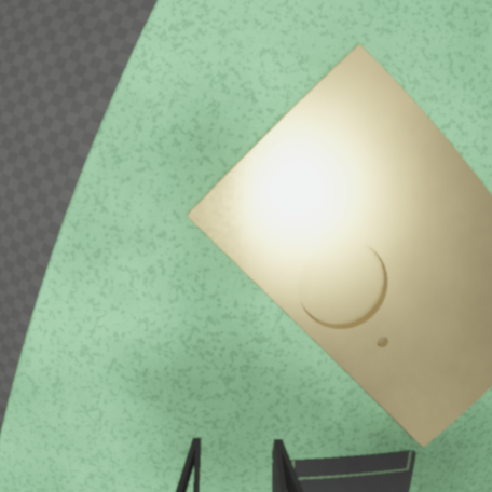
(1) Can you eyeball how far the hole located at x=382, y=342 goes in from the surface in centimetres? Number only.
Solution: 0.5
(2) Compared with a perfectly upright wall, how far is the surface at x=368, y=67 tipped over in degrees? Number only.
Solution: 90
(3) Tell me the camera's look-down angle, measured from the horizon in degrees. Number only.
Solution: 80
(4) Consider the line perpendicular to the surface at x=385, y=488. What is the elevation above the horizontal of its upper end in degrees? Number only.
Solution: 90
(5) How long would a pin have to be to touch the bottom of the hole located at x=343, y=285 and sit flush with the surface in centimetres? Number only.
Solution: 0.7
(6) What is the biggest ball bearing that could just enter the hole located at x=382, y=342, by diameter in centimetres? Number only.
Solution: 0.6
